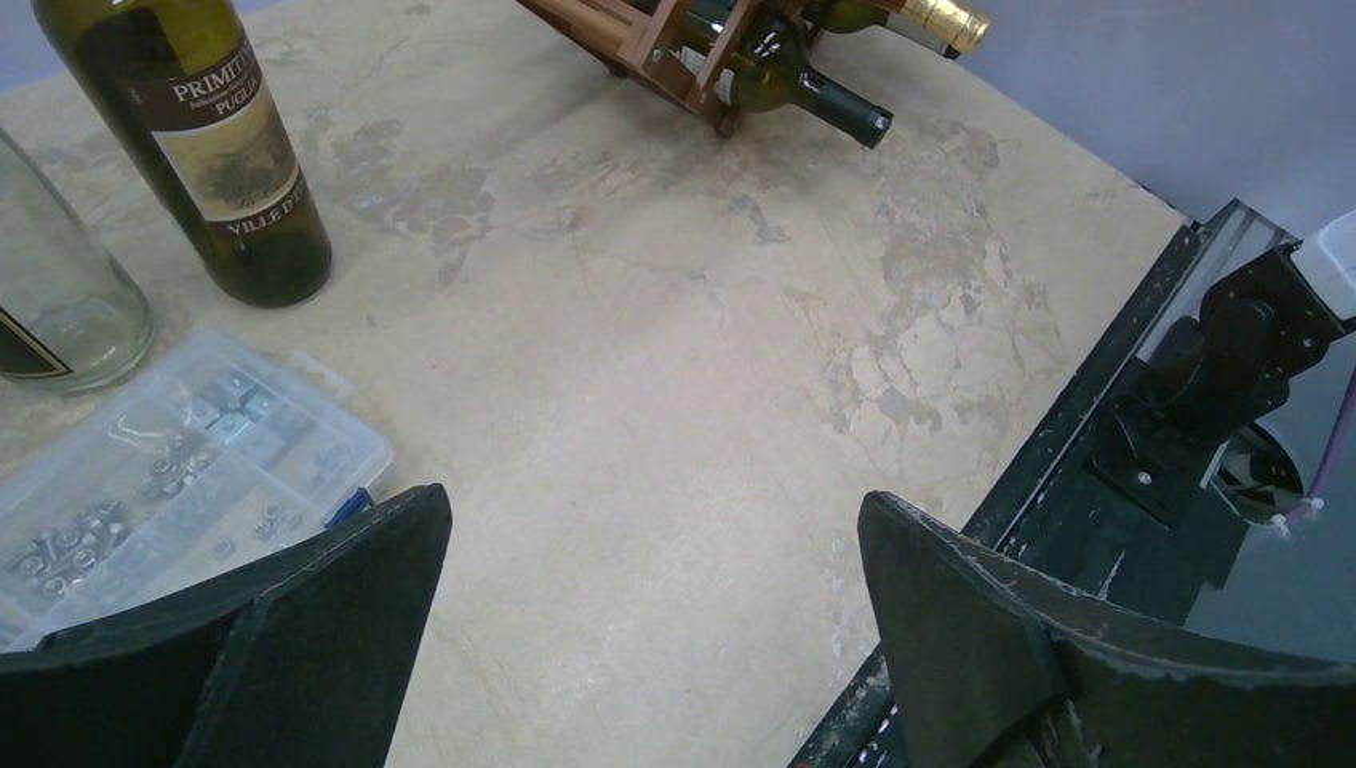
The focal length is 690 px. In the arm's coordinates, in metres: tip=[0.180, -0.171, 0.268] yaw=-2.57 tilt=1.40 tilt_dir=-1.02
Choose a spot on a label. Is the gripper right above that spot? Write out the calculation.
Label: at (205, 111)
Where the gripper would land: (599, 688)
Error right in the picture ≈ -0.209 m
Error up in the picture ≈ 0.222 m
Picture right, in the arm's axes = (cos(yaw), sin(yaw)) = (cos(-2.57), sin(-2.57)) = (-0.841, -0.541)
Picture up, in the arm's axes = (-sin(yaw), cos(yaw)) = (0.541, -0.841)
Move = error right × picture right + error up × picture up = -0.209 × (-0.841, -0.541) + 0.222 × (0.541, -0.841) = (0.296, -0.074) m
New position = tip + move = (0.180, -0.171) + (0.296, -0.074) = (0.476, -0.245) m
Length of the move = √(0.296² + (-0.074)²) = 0.305 m
Lined up (within 0.02 m)? 0.305 ≥ 0.02, so no
